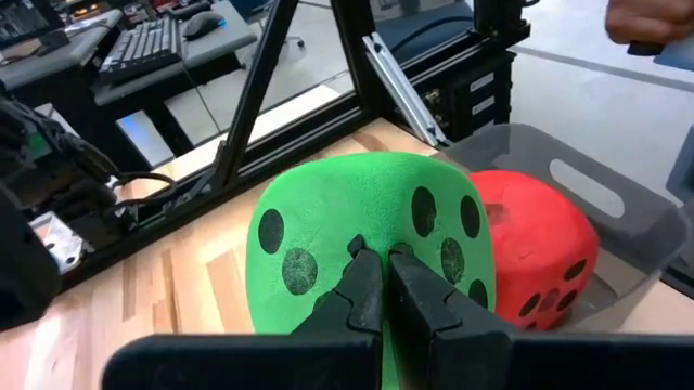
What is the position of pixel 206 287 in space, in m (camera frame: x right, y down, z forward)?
(-0.136, 0.084, 0.332)

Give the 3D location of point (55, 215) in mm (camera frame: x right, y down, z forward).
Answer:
(-296, 17, 350)

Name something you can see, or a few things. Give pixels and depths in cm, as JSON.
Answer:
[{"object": "green die", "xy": [349, 200], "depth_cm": 11.2}]

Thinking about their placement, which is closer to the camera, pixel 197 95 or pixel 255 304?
pixel 255 304

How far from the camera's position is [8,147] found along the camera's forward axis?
281 millimetres

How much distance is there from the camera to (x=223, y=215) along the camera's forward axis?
0.407m

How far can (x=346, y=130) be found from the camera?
46.3 centimetres

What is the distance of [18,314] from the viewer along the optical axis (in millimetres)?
163

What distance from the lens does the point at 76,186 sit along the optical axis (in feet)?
1.140

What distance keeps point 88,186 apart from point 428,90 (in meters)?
0.431

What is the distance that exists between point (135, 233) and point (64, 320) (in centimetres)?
10.4

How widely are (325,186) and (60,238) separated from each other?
1.476 ft

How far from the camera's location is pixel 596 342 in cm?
3.5

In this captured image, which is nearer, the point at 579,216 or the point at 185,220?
the point at 579,216

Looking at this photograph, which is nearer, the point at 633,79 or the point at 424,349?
the point at 424,349

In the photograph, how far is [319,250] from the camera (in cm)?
11.5

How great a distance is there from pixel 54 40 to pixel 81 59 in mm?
204

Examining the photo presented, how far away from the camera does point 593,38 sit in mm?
1858
